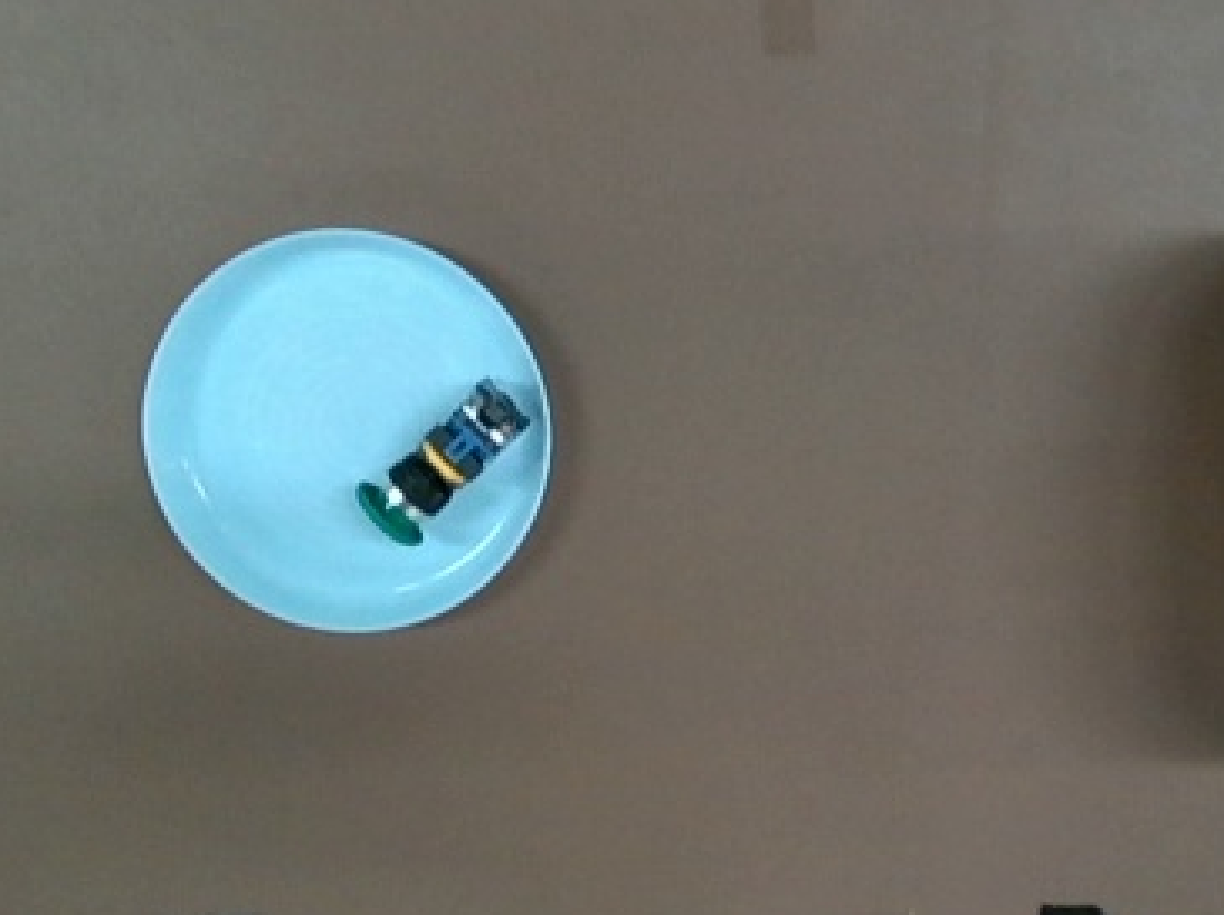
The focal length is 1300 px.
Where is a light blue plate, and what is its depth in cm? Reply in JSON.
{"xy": [323, 350], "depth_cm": 60.6}
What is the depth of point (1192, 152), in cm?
59.7
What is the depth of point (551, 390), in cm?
61.0
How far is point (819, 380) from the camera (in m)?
0.61
